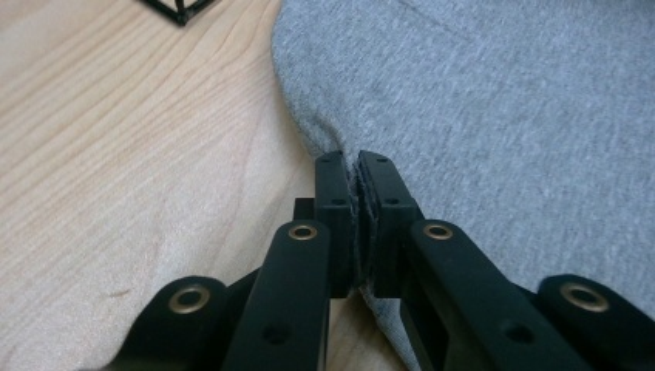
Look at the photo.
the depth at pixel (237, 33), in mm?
142

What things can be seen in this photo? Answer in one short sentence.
A black gripper, a grey cloth, a wooden surface and part of a thin black frame are in view.

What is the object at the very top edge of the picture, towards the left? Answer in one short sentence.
It is the corner of something made of thin black bars, mostly out of view.

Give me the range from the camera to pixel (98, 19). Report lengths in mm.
137

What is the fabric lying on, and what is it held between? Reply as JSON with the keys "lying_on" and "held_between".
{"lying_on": "wooden surface", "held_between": "gripper fingers"}

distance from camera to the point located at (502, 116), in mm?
124

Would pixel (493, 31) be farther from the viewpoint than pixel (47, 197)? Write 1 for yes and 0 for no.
1

